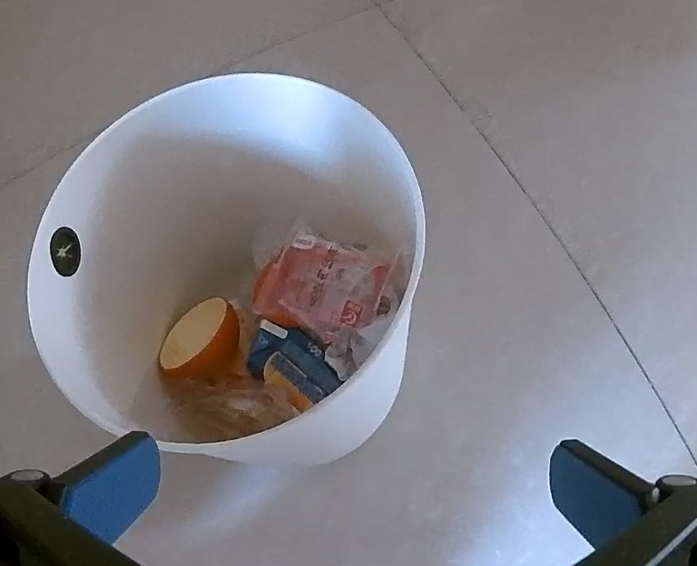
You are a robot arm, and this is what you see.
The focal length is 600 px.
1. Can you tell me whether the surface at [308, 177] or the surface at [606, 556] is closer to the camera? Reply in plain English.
The surface at [606, 556] is closest.
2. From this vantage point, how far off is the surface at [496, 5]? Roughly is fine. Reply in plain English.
About 74 centimeters.
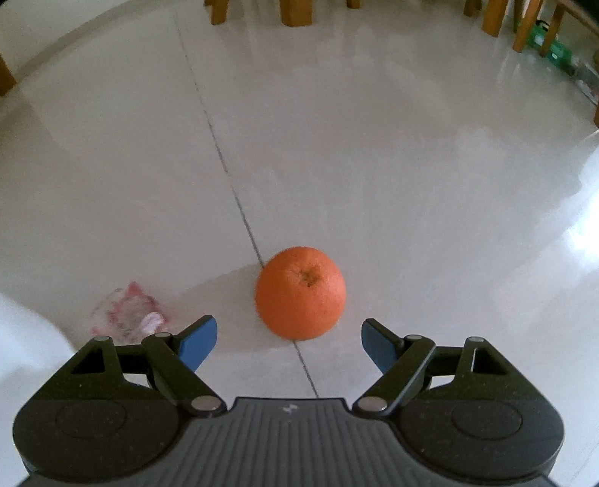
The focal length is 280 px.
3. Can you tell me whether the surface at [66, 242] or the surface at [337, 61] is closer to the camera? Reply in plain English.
The surface at [66, 242] is closest.
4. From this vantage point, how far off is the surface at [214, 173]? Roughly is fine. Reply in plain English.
About 32 centimeters.
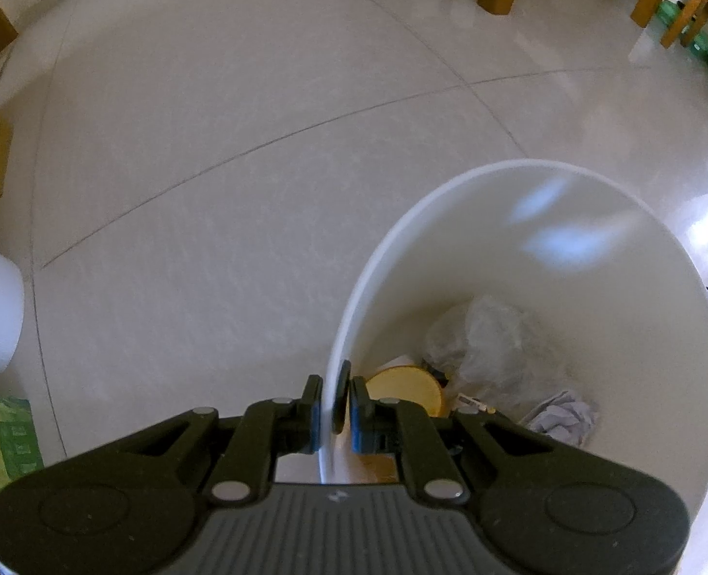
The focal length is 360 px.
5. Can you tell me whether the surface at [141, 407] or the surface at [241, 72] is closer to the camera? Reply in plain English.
The surface at [141, 407] is closest.
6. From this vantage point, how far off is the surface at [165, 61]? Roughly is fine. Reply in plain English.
About 55 centimeters.
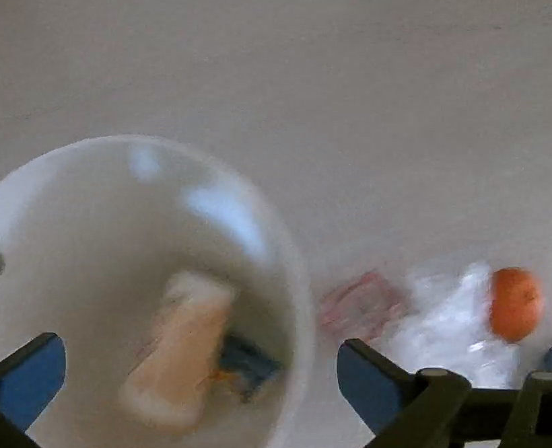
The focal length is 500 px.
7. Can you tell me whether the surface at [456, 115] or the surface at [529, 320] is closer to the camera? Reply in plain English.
The surface at [529, 320] is closest.
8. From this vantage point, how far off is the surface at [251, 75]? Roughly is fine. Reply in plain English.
About 64 centimeters.
